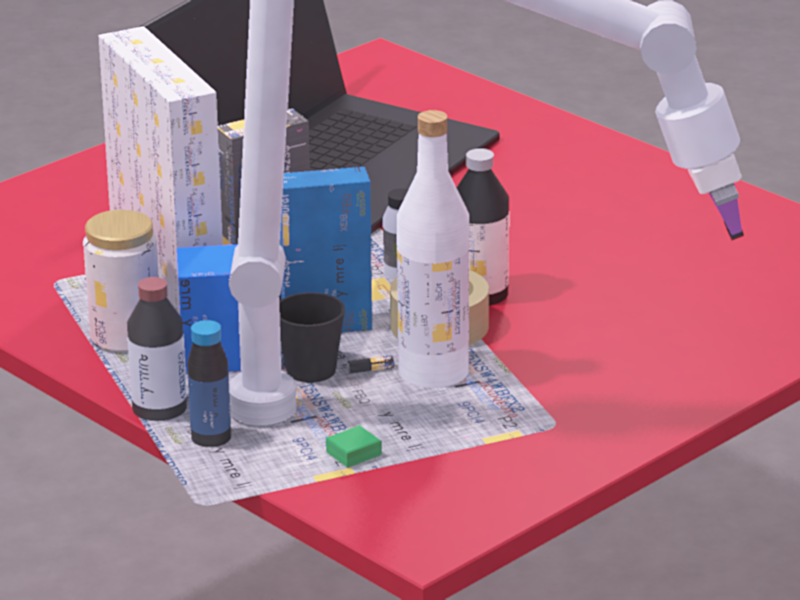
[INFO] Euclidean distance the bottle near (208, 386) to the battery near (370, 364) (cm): 23
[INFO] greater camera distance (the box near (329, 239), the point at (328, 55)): point at (328, 55)
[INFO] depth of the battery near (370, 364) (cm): 300
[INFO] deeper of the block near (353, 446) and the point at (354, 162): point at (354, 162)
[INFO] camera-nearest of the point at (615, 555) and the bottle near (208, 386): bottle near (208, 386)
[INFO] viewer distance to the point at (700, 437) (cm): 289
